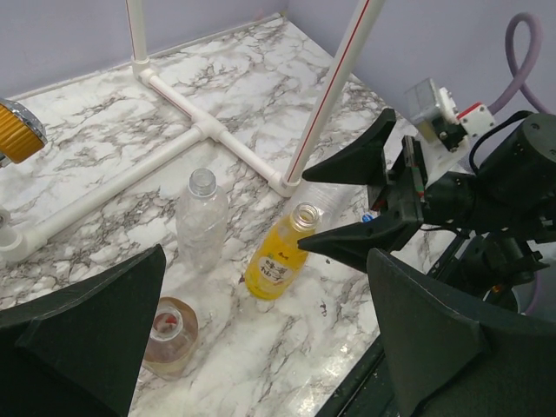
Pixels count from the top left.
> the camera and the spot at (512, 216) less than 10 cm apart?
No.
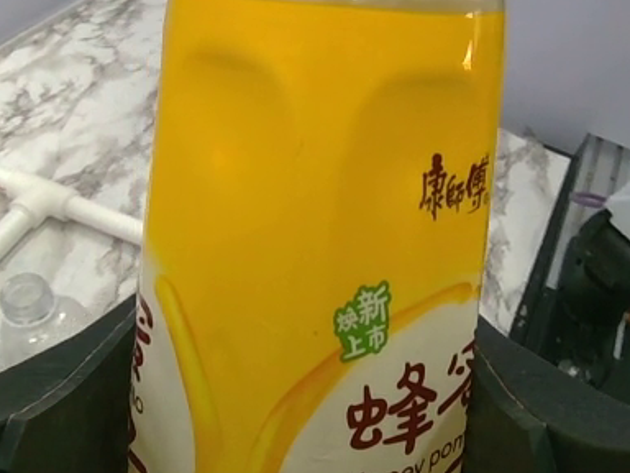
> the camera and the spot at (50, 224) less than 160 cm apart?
Yes.
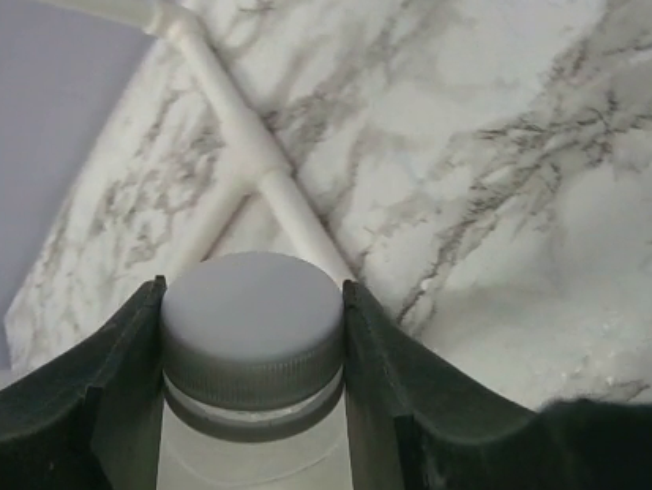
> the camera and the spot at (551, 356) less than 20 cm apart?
No.
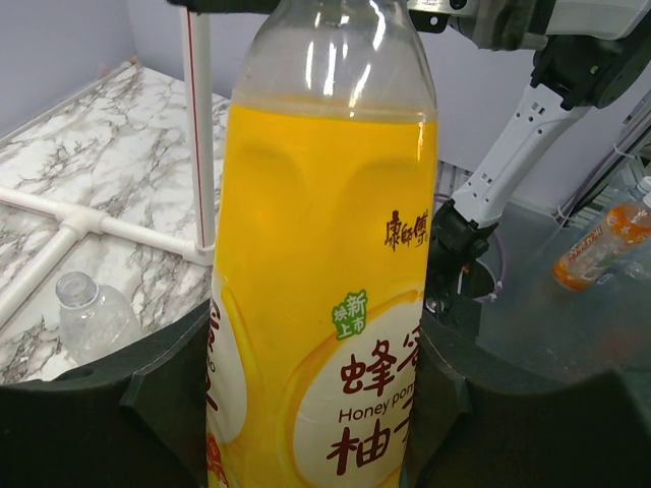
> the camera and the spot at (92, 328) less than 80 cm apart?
Yes.
